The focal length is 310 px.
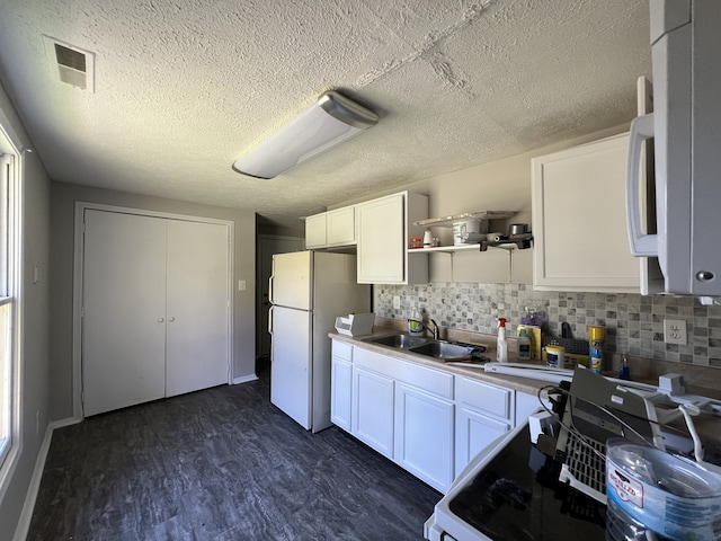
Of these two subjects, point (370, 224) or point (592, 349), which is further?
point (370, 224)

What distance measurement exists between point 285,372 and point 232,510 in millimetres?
1250

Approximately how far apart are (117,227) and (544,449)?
12.3 ft

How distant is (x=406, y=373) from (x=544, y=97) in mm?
1709

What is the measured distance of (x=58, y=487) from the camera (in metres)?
1.96

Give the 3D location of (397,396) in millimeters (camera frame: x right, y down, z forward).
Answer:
(254, 872, 2119)

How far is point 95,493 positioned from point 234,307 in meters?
2.05

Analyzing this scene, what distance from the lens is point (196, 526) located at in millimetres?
1678

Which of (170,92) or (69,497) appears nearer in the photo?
(170,92)

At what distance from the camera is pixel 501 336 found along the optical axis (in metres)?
1.88

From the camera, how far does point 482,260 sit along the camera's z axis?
224cm

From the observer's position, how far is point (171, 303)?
331cm

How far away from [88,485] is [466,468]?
8.22 feet

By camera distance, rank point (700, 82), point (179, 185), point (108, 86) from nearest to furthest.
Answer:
point (700, 82), point (108, 86), point (179, 185)

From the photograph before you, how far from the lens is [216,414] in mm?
2963

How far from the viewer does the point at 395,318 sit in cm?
287

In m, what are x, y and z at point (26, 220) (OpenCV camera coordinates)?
(-1.90, -0.29, 1.74)

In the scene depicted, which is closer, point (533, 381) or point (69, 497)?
point (533, 381)

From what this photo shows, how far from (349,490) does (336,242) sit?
6.48 feet

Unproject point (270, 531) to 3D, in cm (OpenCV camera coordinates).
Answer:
(-48, 141, 165)

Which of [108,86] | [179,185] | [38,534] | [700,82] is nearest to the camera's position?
[700,82]

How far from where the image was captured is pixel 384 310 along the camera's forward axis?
9.78 ft

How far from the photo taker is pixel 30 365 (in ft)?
6.15
